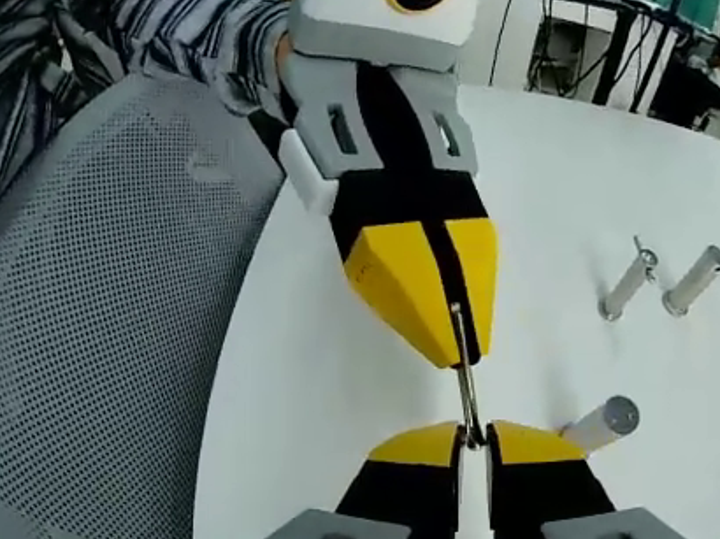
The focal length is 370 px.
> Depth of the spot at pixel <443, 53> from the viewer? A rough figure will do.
I'd say 14 cm.
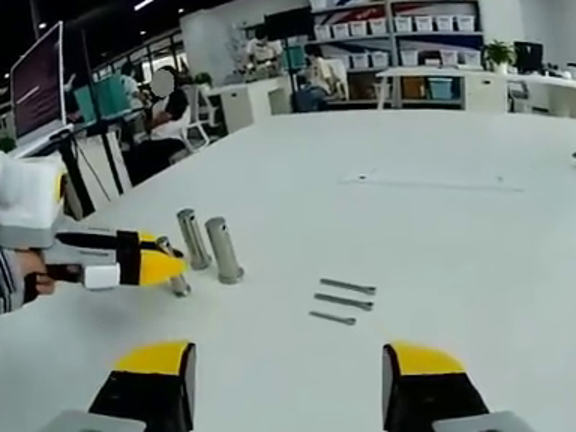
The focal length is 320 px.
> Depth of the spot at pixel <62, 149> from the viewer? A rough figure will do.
I'd say 66 cm.
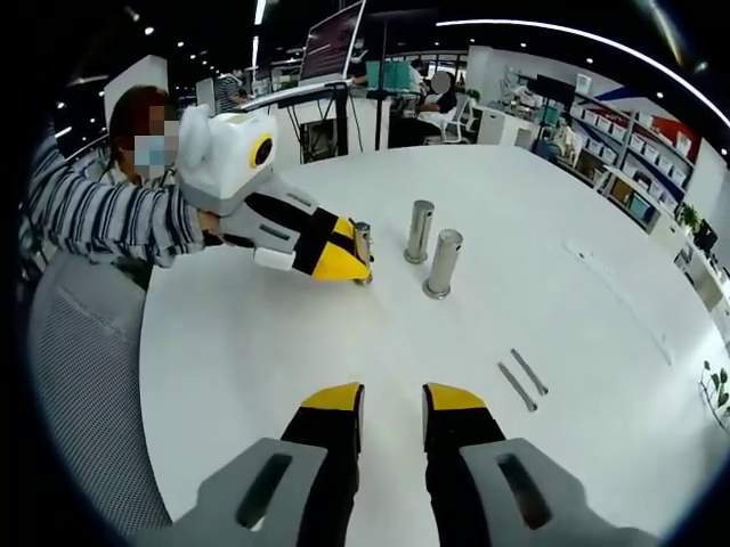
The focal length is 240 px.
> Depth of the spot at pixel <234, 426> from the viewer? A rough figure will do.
I'd say 13 cm.
